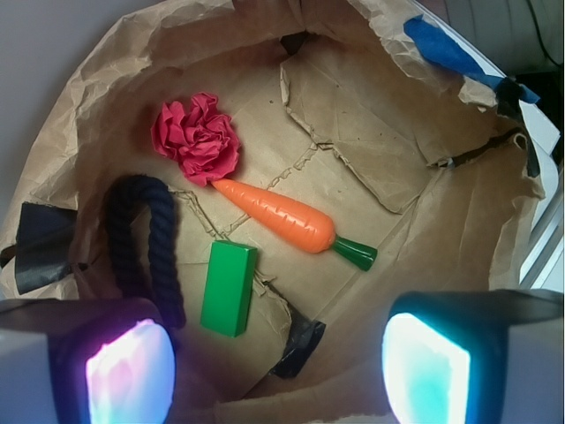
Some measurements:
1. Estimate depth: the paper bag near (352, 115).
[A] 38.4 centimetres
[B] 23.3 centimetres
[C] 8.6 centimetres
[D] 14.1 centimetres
B
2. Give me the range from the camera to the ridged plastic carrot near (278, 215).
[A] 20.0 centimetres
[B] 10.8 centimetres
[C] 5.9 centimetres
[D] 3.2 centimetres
A
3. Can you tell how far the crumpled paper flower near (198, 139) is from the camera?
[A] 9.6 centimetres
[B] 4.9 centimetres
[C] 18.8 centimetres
C
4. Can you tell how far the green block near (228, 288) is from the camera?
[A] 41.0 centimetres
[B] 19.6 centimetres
B
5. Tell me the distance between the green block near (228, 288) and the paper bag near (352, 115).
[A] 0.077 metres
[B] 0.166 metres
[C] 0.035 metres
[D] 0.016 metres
B
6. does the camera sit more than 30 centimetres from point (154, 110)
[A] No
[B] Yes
A
